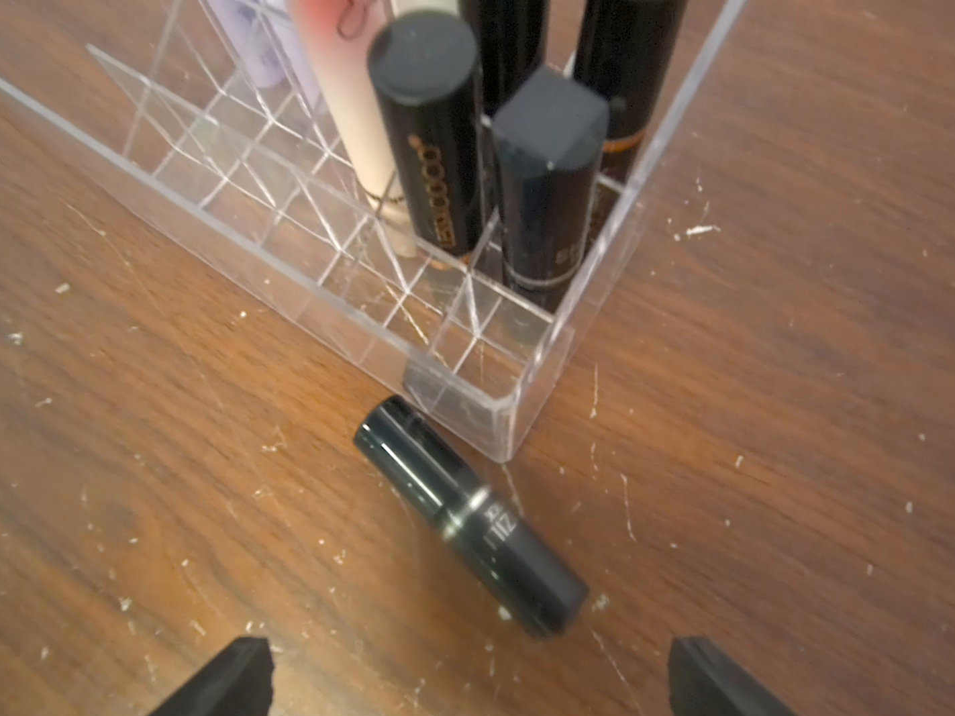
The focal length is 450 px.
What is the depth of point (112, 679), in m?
0.141
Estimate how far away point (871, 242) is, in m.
0.160
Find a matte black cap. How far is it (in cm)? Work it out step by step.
Pixel: (506, 555)
Endpoints: (369, 415), (570, 620)
Span in pixels = √((570 − 369)² + (620 − 415)²) = 287 px
True span ≈ 7.9 cm
Depth = focal length × true span ÷ span in pixels = 450 × 7.9 ÷ 287 = 12.4 cm
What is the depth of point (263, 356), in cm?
16.6
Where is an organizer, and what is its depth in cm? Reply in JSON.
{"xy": [126, 79], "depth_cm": 20.9}
